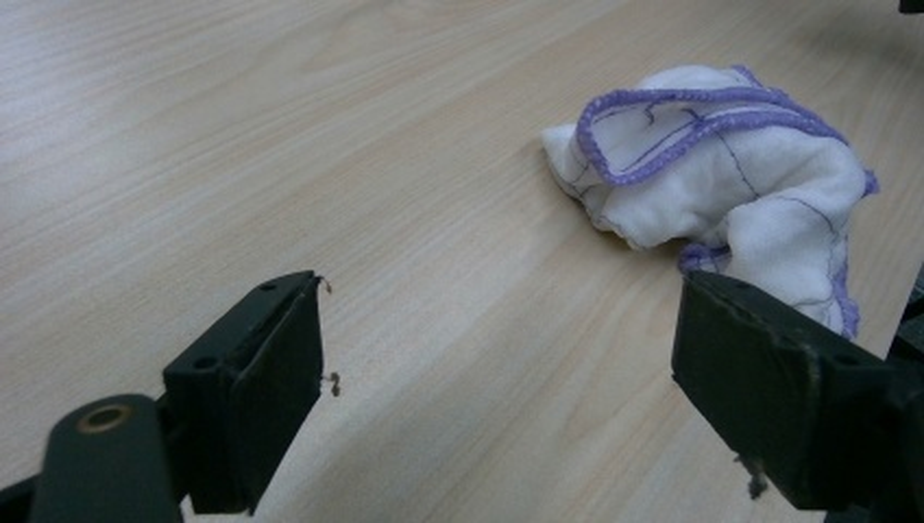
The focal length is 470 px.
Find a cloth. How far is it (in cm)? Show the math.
Position in the image: (694, 157)
Edge pixels: (685, 268), (760, 84)
Apparent size = sqrt((760 - 685)^2 + (268 - 84)^2) = 199 px
True size ≈ 6.6 cm
Distance from the camera = focal length * true size / apparent size = 470 * 6.6 / 199 = 15.6 cm
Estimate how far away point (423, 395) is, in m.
0.133
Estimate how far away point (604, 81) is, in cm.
23.5
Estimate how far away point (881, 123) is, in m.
0.256
